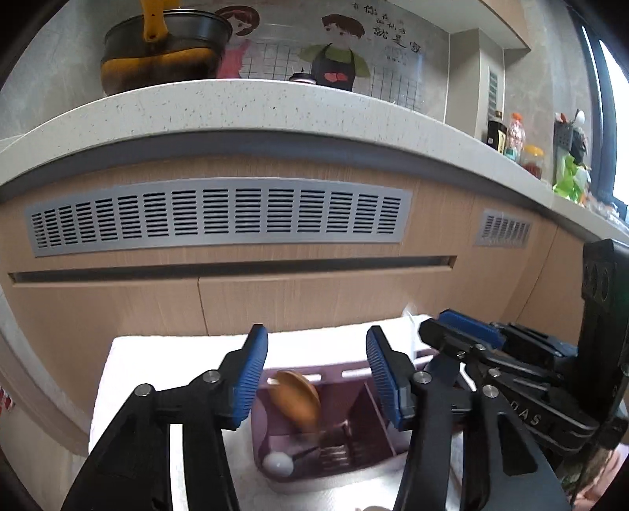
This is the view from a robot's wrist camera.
Roughly how far is the wooden spoon at (297,397) from the spot at pixel (261,315) in the actual scene? Give it in cm. Format: JSON -> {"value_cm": 19.8}
distance the white cloth at (157,354) and the purple utensil holder at (346,387)
Give it in cm. Format: JSON -> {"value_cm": 26.5}
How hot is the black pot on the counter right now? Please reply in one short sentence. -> I can't tell the pot's temperature from a photo.
What's the distance from my viewpoint to the white round-ended utensil at (278,463)? Give it in cm. Format: JSON -> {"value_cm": 11.4}
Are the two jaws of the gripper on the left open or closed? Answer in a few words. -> Open
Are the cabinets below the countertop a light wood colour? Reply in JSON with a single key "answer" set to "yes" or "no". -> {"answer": "yes"}
Which one is less deep in the scene, the wooden spoon at (297,397) or the speckled countertop at (275,102)? Format: JSON -> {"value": "wooden spoon"}
